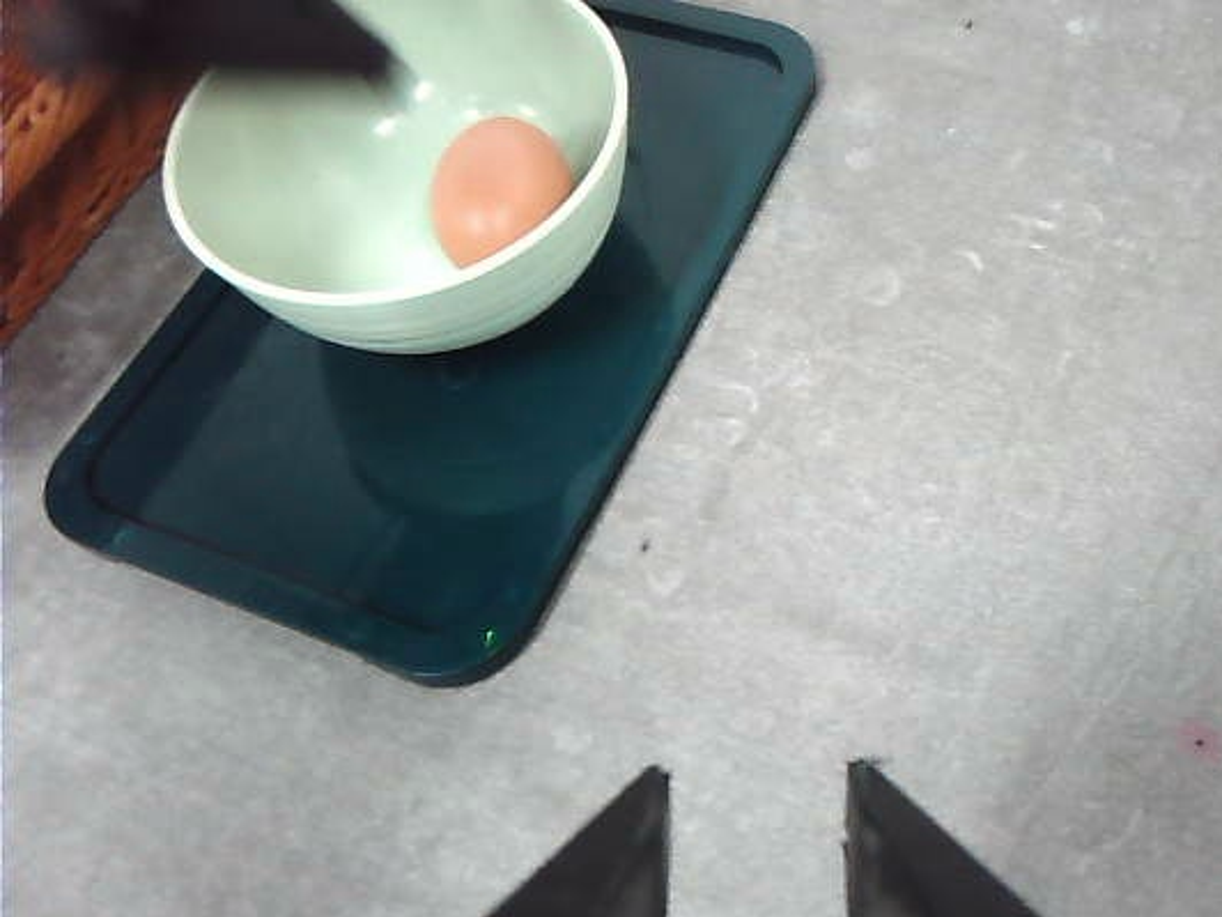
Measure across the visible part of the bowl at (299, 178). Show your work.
Real size ≈ 12.7 cm
Edge pixels: (164, 176), (621, 176)
Size in the image = 621 − 164 = 457 px
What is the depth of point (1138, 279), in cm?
33.2
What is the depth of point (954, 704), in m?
0.276
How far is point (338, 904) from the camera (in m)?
0.264
